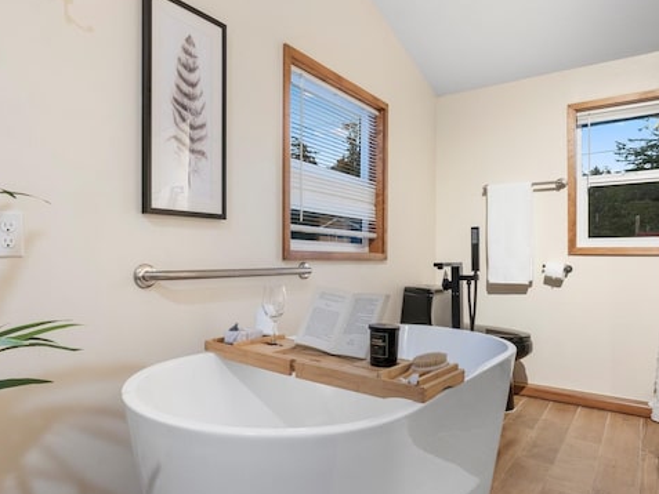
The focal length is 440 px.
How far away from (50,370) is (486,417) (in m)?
1.30

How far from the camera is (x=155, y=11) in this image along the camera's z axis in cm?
150

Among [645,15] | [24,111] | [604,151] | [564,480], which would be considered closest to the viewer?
[24,111]

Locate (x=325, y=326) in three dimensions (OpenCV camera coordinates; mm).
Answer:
(-15, 263, 1446)

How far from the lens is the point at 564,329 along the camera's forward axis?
3001 mm

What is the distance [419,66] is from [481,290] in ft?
5.54

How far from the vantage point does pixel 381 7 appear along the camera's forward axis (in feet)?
9.15

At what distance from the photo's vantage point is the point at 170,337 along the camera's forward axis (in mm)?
1552

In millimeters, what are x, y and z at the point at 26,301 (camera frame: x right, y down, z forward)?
(-831, 151, 1183)

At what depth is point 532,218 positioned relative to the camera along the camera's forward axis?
3.10 metres

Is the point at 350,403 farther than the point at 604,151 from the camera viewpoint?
No

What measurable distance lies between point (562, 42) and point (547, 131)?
555 millimetres

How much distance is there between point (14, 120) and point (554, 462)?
2526 mm

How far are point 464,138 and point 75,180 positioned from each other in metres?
2.85

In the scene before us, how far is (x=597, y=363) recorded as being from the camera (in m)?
2.89

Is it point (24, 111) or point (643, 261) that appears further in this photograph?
point (643, 261)

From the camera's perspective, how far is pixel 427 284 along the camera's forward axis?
338 cm

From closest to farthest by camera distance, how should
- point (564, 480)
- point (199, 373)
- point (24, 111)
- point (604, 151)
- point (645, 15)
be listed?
point (24, 111) → point (199, 373) → point (564, 480) → point (645, 15) → point (604, 151)

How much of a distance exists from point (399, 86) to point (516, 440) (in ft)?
7.53

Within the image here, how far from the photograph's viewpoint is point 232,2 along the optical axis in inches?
72.1

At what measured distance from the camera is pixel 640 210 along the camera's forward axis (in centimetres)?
288

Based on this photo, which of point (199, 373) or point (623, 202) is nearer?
point (199, 373)

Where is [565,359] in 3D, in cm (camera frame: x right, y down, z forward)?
(159, 76, 299)
